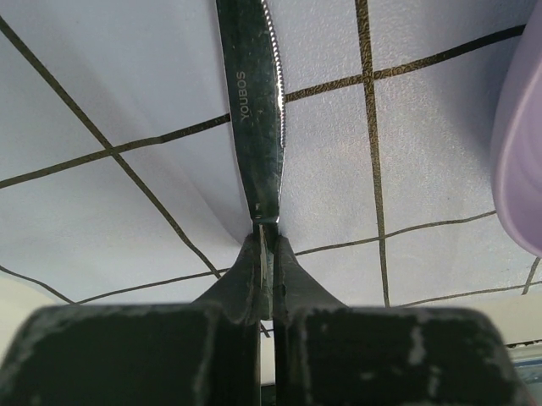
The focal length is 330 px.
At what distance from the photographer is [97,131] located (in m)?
0.101

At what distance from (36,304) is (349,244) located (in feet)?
0.572

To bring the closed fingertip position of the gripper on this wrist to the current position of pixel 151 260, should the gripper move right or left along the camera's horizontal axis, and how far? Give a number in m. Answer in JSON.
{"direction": "left", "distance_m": 0.056}

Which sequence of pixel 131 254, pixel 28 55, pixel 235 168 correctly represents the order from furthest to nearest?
pixel 131 254 → pixel 235 168 → pixel 28 55

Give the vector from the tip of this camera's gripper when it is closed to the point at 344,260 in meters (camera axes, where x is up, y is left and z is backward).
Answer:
(-0.010, -0.038, -0.017)

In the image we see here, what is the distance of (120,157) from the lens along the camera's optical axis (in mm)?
109

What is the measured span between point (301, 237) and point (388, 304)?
99 mm

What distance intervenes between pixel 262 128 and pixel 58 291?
0.149 m

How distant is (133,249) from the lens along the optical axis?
0.487 ft

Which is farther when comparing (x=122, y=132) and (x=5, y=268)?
(x=5, y=268)

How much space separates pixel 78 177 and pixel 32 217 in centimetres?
3.4

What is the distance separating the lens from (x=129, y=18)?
0.078m

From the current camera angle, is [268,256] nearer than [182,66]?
No

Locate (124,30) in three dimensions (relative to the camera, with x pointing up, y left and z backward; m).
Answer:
(0.042, 0.036, -0.080)

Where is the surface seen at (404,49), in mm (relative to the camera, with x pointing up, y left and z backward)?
(41, -35, -88)

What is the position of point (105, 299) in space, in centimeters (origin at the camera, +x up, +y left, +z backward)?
(-5.3, 9.3, -18.1)

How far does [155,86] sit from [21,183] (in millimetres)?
65

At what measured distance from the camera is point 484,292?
203 mm

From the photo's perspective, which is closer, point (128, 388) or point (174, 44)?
point (128, 388)

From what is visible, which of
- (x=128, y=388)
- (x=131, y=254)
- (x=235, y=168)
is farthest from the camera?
(x=131, y=254)

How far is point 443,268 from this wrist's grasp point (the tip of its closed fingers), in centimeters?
10.1

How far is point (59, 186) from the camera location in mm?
117

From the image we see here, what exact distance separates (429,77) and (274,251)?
3.00 inches

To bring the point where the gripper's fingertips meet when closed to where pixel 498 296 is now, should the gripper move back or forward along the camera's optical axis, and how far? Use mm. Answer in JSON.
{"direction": "forward", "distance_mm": 60}

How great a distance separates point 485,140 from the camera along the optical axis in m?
0.113

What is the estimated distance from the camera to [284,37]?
0.274ft

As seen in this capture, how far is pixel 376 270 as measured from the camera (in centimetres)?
17.5
